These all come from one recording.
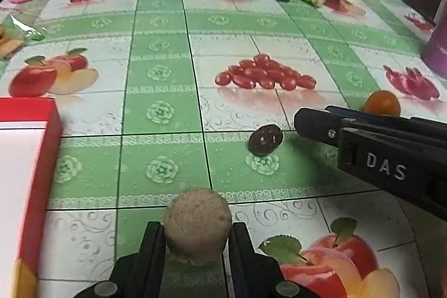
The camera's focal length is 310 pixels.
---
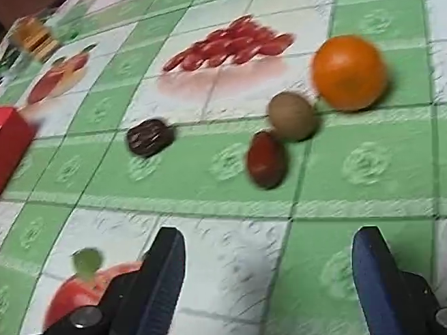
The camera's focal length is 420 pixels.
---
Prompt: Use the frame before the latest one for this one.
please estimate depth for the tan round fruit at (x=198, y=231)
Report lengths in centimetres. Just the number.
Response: 10.9

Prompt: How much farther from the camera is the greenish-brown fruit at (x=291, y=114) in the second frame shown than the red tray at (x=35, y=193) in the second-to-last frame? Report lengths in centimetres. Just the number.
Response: 3.2

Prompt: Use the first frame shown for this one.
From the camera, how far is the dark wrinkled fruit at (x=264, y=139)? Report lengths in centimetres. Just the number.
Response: 20.1

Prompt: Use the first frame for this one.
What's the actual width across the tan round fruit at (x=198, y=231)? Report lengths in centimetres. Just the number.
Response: 2.5

